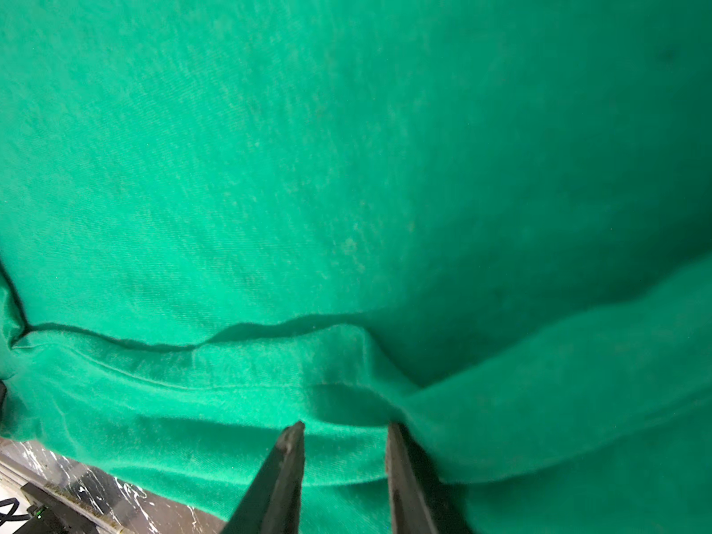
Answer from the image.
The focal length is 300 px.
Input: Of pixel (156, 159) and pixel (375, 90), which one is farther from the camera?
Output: Pixel (156, 159).
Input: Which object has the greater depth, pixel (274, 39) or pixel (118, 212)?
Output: Pixel (118, 212).
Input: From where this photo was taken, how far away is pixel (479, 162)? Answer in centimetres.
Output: About 6.9 centimetres.
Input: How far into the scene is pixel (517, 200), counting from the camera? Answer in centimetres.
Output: About 7.0 centimetres.
